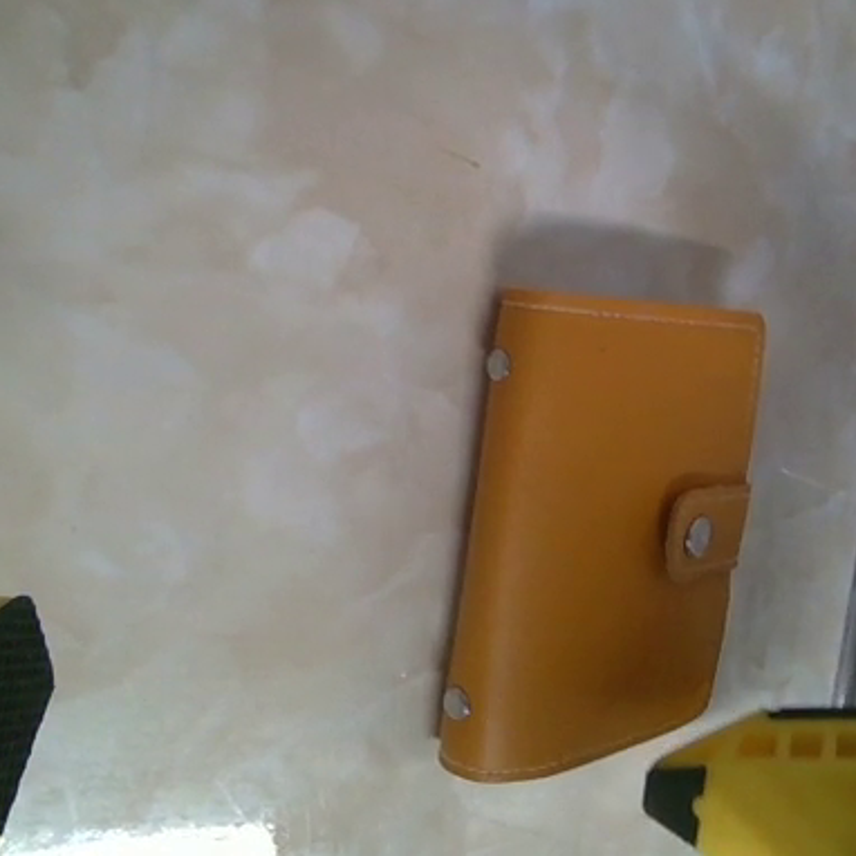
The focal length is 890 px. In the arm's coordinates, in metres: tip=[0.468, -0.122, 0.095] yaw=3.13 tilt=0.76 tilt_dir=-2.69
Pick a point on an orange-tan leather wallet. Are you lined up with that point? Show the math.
Orange-tan leather wallet: pixel (610, 491)
Spot straight below the gripper: (187, 474)
Gap right in the picture: about 0.084 m
Gap up in the picture: about -0.015 m
Picture right, in the arm's axes = (cos(yaw), sin(yaw)) = (cos(3.13), sin(3.13)) = (-1.000, 0.012)
Picture up, in the arm's axes = (-sin(yaw), cos(yaw)) = (-0.012, -1.000)
Move = gap right * picture right + gap up * picture up = 0.084 * (-1.000, 0.012) + (-0.015) * (-0.012, -1.000) = (-0.084, 0.016) m
Goal = tip + move = (0.468, -0.122) + (-0.084, 0.016) = (0.384, -0.106) m
Distance to move = sqrt((-0.084)^2 + 0.016^2) = 0.086 m
Lined up (within 0.02 m)? 0.086 >= 0.02, so no
